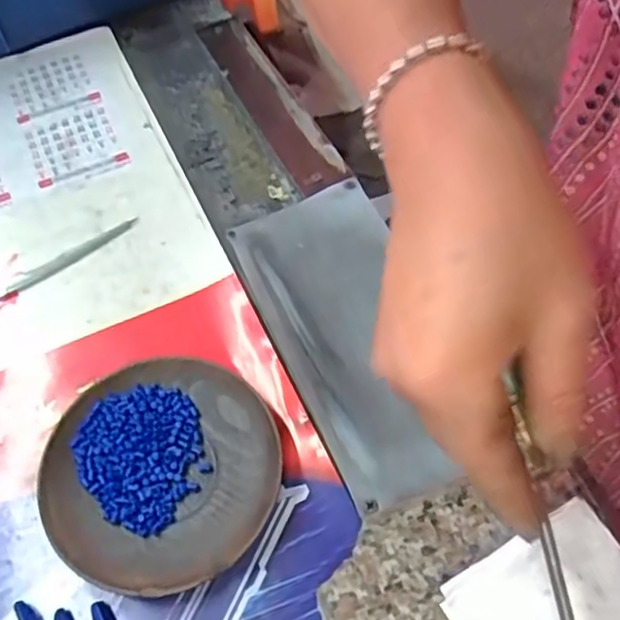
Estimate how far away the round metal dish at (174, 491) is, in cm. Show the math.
Edges: (38, 478), (282, 478)
Physical span ≈ 12.1 cm
Apparent span = 282 - 38 = 244 px
Focal length ≈ 660 px
Depth = focal length × physical span / apparent span = 660 × 12.1 / 244 = 32.7 cm
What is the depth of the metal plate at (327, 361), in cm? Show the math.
Edges: (293, 202), (419, 493)
Physical span ≈ 17.7 cm
Apparent span = √((419 - 293)² + (493 - 202)²) = 317 px
Depth = focal length × physical span / apparent span = 660 × 17.7 / 317 = 36.9 cm
